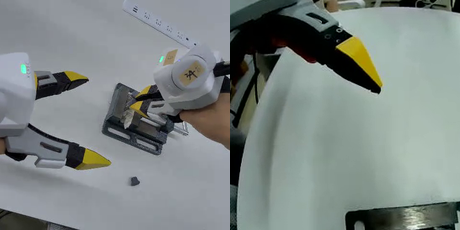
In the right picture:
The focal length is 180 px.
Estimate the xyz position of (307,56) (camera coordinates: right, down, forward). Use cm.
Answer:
(-3.9, -5.5, 16.3)

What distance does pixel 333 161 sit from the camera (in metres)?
0.218

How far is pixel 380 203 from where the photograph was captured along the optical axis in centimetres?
17.6

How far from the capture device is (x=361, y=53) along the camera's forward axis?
5.14 inches

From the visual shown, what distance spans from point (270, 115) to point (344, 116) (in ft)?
0.442

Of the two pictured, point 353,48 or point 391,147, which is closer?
point 353,48

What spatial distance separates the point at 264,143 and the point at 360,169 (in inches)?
6.37

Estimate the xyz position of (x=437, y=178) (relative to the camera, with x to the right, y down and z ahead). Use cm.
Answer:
(10.4, 7.1, 17.4)

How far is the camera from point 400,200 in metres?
0.171

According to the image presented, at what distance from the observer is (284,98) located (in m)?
0.304

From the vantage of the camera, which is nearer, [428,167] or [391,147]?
[428,167]

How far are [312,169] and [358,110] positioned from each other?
100mm

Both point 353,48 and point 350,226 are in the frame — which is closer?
point 353,48

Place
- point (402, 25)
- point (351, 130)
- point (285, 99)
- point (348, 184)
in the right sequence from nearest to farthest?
point (348, 184)
point (351, 130)
point (285, 99)
point (402, 25)

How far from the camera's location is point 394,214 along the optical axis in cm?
12.8

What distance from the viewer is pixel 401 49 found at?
31.7 cm

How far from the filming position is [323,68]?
0.323 meters

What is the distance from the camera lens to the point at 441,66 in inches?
10.79

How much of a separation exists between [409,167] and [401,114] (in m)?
0.076

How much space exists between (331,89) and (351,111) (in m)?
0.059

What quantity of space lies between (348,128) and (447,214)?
161 millimetres

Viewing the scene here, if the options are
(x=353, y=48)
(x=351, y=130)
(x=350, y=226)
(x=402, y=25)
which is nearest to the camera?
(x=353, y=48)

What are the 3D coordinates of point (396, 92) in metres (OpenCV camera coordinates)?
(0.074, -0.035, 0.257)
